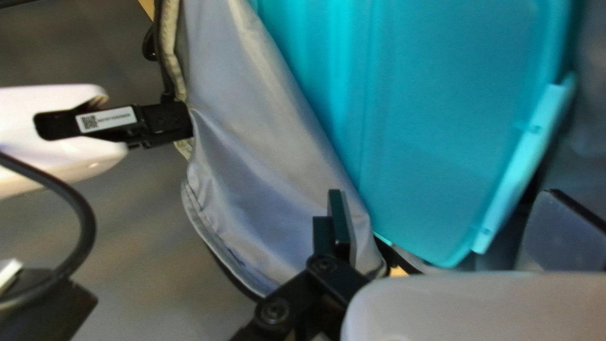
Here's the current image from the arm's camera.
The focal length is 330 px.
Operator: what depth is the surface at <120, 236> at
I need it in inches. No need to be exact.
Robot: 26 in
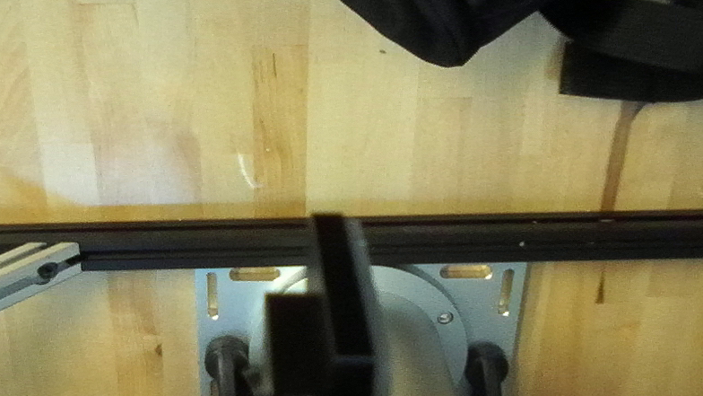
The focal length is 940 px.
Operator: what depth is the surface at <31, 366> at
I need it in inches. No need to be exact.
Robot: 22 in
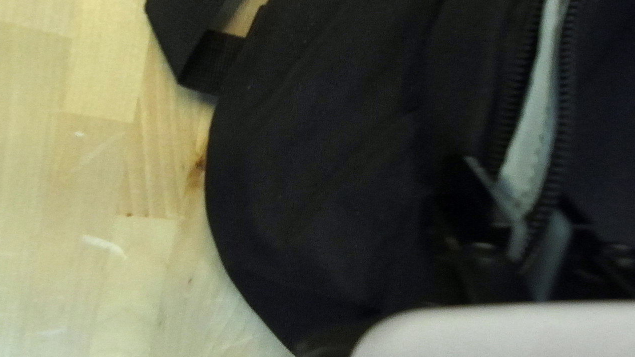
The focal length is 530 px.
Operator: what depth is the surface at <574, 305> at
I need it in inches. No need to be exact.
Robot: 4 in
